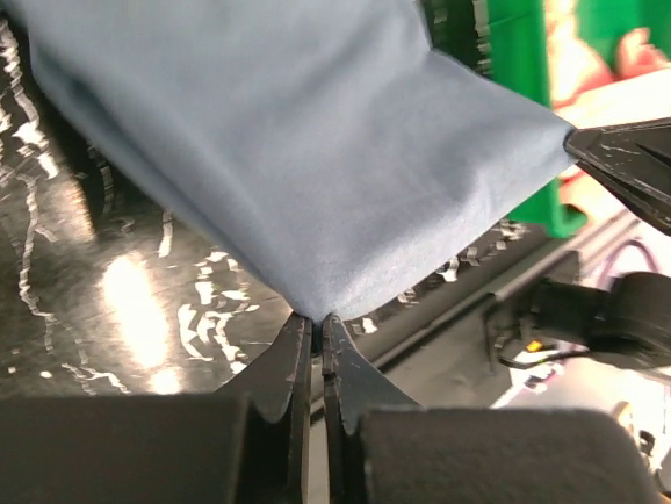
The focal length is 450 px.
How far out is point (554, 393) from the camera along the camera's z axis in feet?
1.910

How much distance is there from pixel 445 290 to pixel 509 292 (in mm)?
99

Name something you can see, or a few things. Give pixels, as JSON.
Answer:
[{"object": "cloth", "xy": [300, 143]}]

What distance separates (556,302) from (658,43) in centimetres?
39.8

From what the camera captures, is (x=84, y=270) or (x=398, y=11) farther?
(x=398, y=11)

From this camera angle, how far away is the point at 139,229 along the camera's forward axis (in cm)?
24.8

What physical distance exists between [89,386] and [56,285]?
0.191 feet

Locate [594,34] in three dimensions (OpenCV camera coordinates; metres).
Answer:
(0.310, -0.260, 0.550)

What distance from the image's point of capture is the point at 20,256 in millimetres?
214

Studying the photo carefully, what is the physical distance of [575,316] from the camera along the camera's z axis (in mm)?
460

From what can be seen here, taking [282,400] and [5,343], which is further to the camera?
[5,343]

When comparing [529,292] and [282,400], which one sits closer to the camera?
[282,400]

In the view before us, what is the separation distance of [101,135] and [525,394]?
515mm

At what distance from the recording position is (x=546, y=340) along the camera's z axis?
510 mm

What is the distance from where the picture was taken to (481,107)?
283 millimetres

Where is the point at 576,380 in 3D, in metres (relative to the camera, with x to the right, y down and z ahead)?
(0.330, 0.176, 0.619)

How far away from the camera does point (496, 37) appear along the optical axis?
40.9 centimetres

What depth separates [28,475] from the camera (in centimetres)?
2.9
